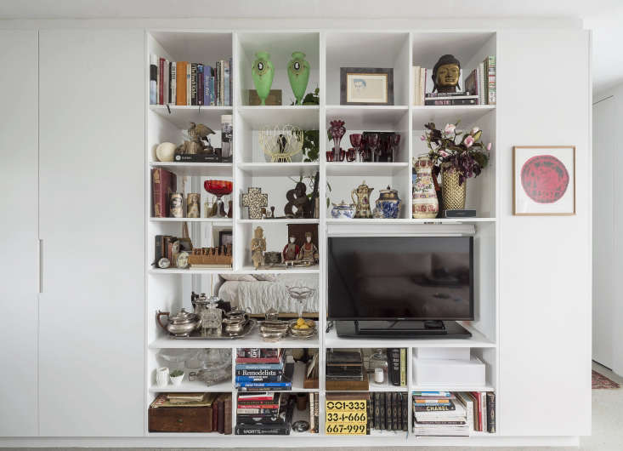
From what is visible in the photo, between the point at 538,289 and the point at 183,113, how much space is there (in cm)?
245

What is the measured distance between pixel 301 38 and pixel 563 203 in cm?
187

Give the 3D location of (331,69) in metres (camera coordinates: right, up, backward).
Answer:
(0.15, 1.13, -2.61)

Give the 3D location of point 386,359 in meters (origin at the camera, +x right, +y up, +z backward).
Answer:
(0.51, -0.92, -2.47)

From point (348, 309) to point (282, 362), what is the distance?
526 mm

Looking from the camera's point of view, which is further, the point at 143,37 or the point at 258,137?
the point at 258,137

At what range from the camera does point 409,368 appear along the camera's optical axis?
2180mm

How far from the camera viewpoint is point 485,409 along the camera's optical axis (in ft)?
7.11

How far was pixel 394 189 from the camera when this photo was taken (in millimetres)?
2533

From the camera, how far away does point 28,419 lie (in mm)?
2166

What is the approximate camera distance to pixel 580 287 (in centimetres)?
216

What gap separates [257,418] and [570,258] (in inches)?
82.8

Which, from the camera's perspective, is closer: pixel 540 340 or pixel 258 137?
pixel 540 340

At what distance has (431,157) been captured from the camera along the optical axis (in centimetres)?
227

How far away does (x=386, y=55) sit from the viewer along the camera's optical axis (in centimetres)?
246

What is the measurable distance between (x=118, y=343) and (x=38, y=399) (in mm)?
582

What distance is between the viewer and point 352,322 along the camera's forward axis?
248cm

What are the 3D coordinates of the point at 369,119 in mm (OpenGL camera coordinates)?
(389, 712, -2430)

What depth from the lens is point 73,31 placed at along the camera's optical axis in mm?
2166

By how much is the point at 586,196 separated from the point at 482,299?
86cm
